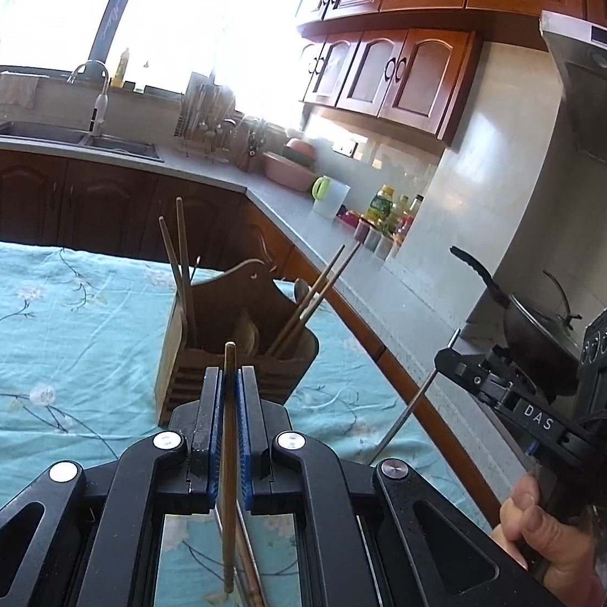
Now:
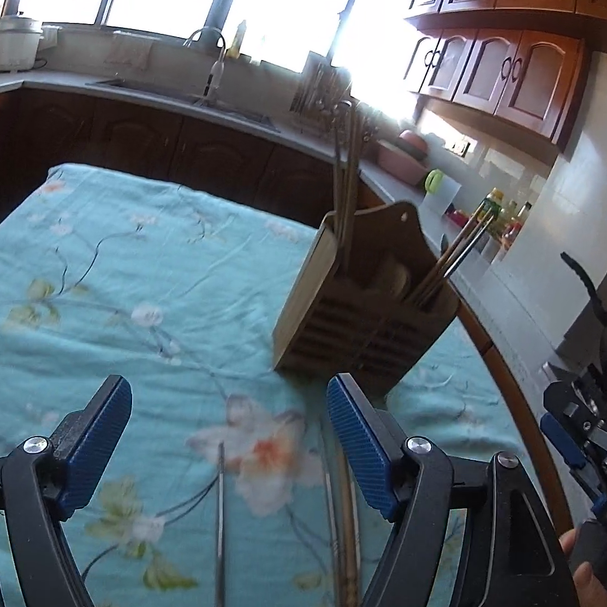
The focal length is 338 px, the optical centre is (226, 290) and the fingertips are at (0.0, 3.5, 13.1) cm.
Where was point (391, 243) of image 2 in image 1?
[244, 301]
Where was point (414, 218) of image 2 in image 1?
[266, 271]
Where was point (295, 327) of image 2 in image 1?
[164, 389]
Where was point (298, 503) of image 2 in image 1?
[194, 537]
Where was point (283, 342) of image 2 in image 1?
[160, 400]
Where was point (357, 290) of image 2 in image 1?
[211, 355]
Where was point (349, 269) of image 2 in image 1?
[199, 339]
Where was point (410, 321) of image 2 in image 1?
[270, 370]
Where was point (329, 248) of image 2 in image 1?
[178, 324]
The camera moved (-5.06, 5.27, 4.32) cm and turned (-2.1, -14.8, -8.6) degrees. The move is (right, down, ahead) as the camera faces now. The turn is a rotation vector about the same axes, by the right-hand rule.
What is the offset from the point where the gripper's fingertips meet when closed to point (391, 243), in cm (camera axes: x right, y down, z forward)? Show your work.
In image 1: (244, 301)
Lens distortion: too large to triangulate
Estimated depth ≈ 29.1 cm
Right of the camera ≈ 15.6 cm
Down from the camera ≈ -4.4 cm
From the fingertips = (right, down, depth) - fingertips = (15.6, -4.4, 29.1) - (0.0, 3.5, 13.1) = (15.6, -7.9, 16.0) cm
Between the fingers? no
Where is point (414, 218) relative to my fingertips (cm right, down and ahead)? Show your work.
In image 1: (266, 271)
Lens distortion: too large to triangulate
Estimated depth ≈ 28.1 cm
Right of the camera ≈ 18.0 cm
Down from the camera ≈ -6.9 cm
From the fingertips = (right, down, depth) - fingertips = (18.0, -6.9, 28.1) - (0.0, 3.5, 13.1) = (18.0, -10.4, 15.0) cm
Between the fingers? no
